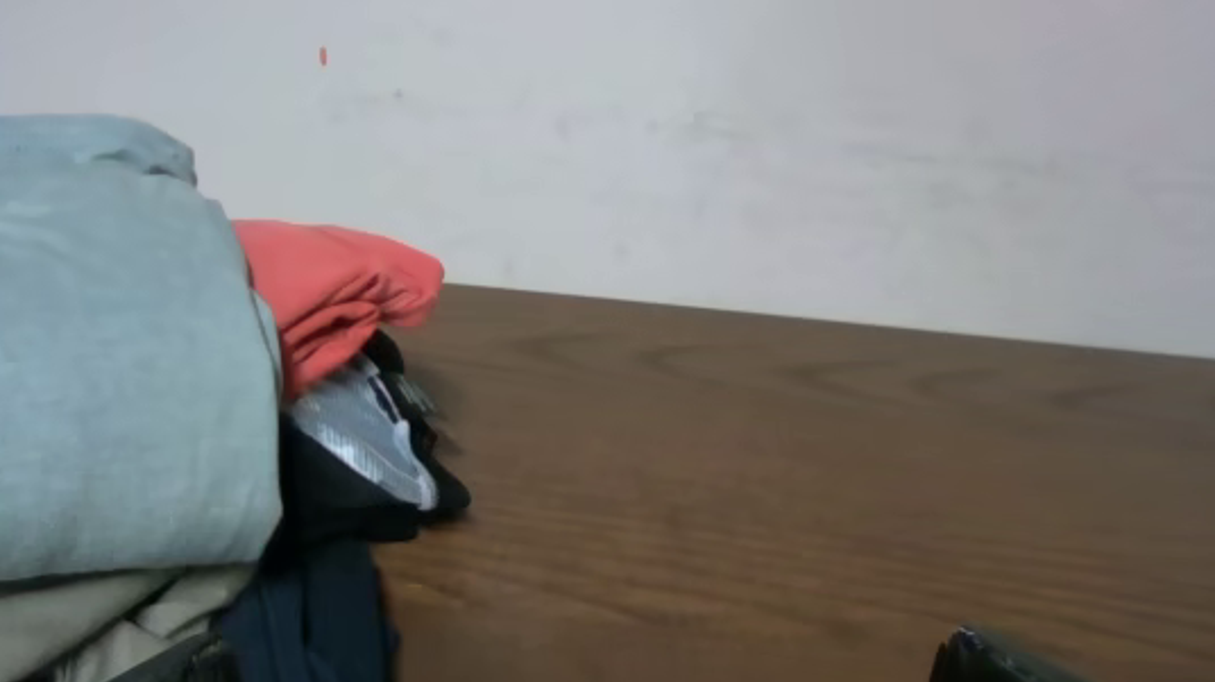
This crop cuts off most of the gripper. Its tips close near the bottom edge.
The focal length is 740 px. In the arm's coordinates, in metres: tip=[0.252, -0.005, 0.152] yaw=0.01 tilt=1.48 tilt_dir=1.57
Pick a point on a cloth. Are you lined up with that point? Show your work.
Cloth: pixel (69, 374)
Where the gripper would land if lowered straight down: below the picture
Offset right in the picture ≈ -0.146 m
Offset up in the picture ≈ 0.120 m
Picture right, in the arm's axes = (cos(yaw), sin(yaw)) = (cos(0.01), sin(0.01)) = (1.000, 0.010)
Picture up, in the arm's axes = (-sin(yaw), cos(yaw)) = (-0.010, 1.000)
Move = offset right × picture right + offset up × picture up = -0.146 × (1.000, 0.010) + 0.120 × (-0.010, 1.000) = (-0.147, 0.119) m
Goal = tip + move = (0.252, -0.005) + (-0.147, 0.119) = (0.105, 0.114) m
Distance to move = √((-0.147)² + 0.119²) = 0.189 m
Lined up (within 0.02 m)? 0.189 ≥ 0.02, so no
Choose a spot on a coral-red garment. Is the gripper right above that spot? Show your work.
Coral-red garment: pixel (345, 282)
Where the gripper would land if lowered straight down: below the picture
Offset right in the picture ≈ -0.101 m
Offset up in the picture ≈ 0.239 m
Picture right, in the arm's axes = (cos(yaw), sin(yaw)) = (cos(0.01), sin(0.01)) = (1.000, 0.010)
Picture up, in the arm's axes = (-sin(yaw), cos(yaw)) = (-0.010, 1.000)
Move = offset right × picture right + offset up × picture up = -0.101 × (1.000, 0.010) + 0.239 × (-0.010, 1.000) = (-0.103, 0.238) m
Goal = tip + move = (0.252, -0.005) + (-0.103, 0.238) = (0.149, 0.233) m
Distance to move = √((-0.103)² + 0.238²) = 0.259 m
Lined up (within 0.02 m)? 0.259 ≥ 0.02, so no
